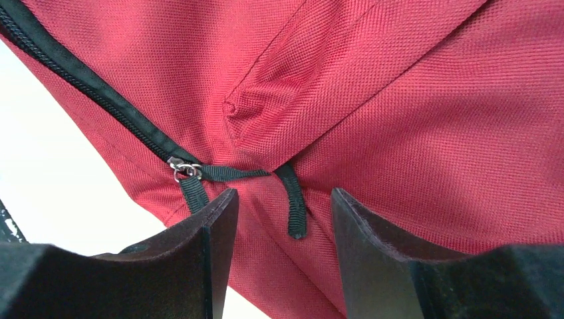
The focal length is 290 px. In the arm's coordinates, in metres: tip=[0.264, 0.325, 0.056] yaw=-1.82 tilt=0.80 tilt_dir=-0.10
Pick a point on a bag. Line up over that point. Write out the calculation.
Bag: at (284, 100)
Going straight down, the gripper lands at: (284, 193)
Gap right in the picture ~ 0.003 m
Gap up in the picture ~ 0.045 m
Picture right, in the arm's axes = (cos(yaw), sin(yaw)) = (cos(-1.82), sin(-1.82)) = (-0.247, -0.969)
Picture up, in the arm's axes = (-sin(yaw), cos(yaw)) = (0.969, -0.247)
Move = gap right * picture right + gap up * picture up = 0.003 * (-0.247, -0.969) + 0.045 * (0.969, -0.247) = (0.043, -0.014) m
Target = tip + move = (0.264, 0.325) + (0.043, -0.014) = (0.307, 0.311) m
Distance to move = sqrt(0.043**2 + (-0.014)**2) = 0.045 m
Lined up to begin with (within 0.02 m)? 0.045 >= 0.02, so no
